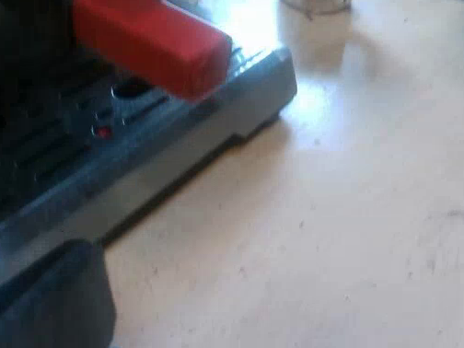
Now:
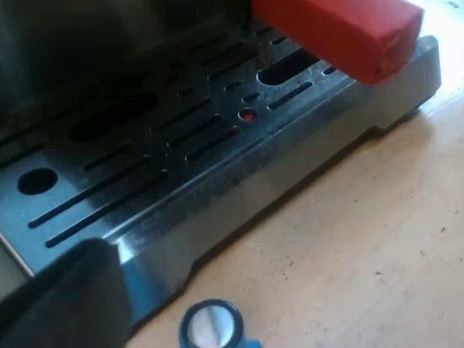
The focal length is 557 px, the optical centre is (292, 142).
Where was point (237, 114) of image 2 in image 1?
[90, 131]
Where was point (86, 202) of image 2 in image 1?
out of view
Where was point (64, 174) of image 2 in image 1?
out of view
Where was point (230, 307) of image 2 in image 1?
hidden
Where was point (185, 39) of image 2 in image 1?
[37, 55]
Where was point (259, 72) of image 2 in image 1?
[114, 88]
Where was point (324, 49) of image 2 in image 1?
[143, 70]
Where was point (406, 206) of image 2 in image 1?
[267, 207]
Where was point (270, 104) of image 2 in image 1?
[126, 119]
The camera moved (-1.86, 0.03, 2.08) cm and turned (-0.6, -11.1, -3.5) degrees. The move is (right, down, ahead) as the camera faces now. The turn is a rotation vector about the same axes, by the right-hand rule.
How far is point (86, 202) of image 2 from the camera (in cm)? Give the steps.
Match in image 1: out of view, so can't triangulate
Estimated depth ≈ 27.0 cm
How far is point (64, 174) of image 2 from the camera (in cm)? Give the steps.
Match in image 1: out of view, so can't triangulate
Estimated depth ≈ 28.1 cm
